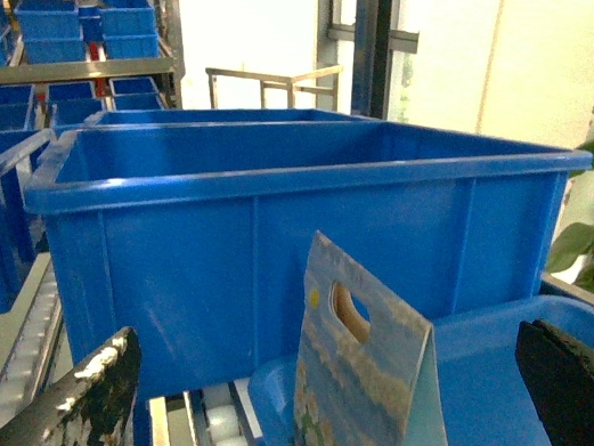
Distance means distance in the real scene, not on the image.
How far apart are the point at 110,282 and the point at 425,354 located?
8.22 inches

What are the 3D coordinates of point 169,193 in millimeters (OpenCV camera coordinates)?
(-80, -19, 287)

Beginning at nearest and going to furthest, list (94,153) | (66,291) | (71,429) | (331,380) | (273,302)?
1. (71,429)
2. (331,380)
3. (66,291)
4. (273,302)
5. (94,153)

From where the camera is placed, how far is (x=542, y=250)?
46.0 cm

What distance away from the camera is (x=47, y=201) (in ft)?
0.858

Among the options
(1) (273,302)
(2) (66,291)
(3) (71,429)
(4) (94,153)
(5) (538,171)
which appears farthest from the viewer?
(4) (94,153)

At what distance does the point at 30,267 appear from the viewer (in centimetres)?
61.7

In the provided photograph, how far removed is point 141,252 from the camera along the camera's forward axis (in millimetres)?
299

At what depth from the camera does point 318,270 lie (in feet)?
0.887

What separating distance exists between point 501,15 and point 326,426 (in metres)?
1.488

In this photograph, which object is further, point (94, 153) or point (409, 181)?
point (94, 153)

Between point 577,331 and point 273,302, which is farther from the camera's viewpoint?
point 577,331

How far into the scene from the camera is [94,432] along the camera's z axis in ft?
0.257

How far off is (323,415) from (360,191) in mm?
164

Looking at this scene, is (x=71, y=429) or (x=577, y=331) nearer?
(x=71, y=429)

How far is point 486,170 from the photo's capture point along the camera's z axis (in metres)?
0.390

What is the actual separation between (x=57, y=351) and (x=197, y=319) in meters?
0.269

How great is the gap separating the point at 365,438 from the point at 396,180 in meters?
0.198

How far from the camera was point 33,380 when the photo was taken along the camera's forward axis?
16.97 inches

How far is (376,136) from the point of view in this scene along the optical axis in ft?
2.491

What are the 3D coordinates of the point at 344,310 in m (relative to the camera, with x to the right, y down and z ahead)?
(0.026, 0.047, 0.247)

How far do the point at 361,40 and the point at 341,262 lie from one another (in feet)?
2.349

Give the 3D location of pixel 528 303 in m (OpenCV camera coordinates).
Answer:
(0.226, 0.079, 0.447)
